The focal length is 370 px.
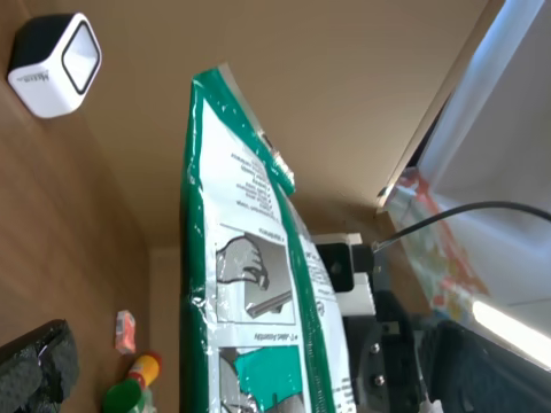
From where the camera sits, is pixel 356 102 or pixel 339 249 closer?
pixel 339 249

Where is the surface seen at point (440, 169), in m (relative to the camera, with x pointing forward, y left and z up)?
(2.899, -1.250, 0.284)

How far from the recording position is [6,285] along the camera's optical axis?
1.254 ft

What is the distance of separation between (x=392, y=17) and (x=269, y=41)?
211mm

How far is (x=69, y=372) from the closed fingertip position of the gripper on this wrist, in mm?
47

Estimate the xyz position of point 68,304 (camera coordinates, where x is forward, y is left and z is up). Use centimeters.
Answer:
(52.8, 30.5, -14.4)

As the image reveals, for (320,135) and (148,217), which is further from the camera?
(148,217)

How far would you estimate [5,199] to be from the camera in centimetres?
40.2

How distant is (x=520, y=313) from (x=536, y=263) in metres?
0.473

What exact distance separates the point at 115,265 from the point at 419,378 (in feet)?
2.215

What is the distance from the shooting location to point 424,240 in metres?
2.967

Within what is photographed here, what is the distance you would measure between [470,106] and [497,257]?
3.945 feet

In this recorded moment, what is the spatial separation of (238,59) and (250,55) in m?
0.023

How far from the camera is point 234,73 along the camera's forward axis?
67.6cm

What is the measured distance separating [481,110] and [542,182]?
707 mm

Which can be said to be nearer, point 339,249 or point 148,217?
point 339,249

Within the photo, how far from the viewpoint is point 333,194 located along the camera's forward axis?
42.12 inches

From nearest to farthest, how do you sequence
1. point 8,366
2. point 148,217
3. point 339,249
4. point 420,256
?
point 8,366 → point 339,249 → point 148,217 → point 420,256

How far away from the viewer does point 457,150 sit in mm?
2683

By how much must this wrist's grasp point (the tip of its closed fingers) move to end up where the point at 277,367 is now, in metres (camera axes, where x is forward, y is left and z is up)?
(0.049, -0.007, -0.028)

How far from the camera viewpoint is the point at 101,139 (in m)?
0.745

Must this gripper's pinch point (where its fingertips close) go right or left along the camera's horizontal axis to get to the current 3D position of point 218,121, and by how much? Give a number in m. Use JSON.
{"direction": "left", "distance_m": 0.020}

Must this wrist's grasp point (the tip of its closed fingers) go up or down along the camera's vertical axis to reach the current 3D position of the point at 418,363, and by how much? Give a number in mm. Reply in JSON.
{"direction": "down", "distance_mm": 81}

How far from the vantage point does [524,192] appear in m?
2.709

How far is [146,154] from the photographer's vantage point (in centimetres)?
80.3

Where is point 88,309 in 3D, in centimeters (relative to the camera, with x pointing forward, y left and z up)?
(60.5, 31.3, -17.2)

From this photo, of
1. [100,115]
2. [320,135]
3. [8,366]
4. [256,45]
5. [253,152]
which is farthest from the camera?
[320,135]
